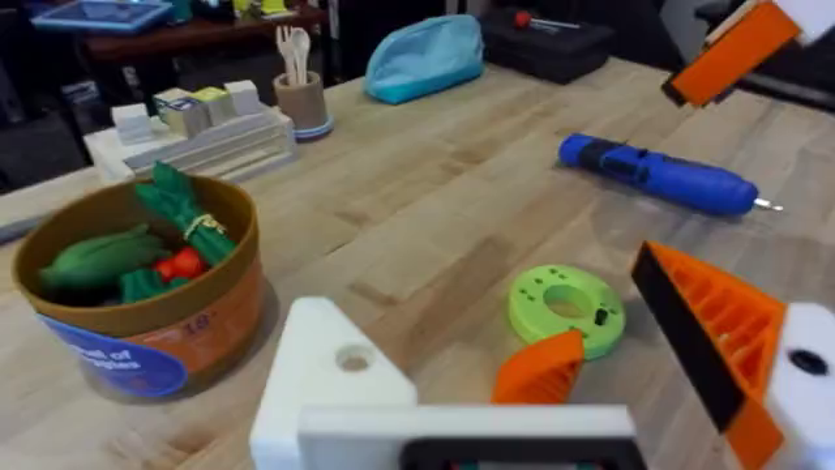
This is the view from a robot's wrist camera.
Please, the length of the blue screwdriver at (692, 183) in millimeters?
roughly 232 millimeters
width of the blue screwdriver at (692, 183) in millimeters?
roughly 45 millimeters
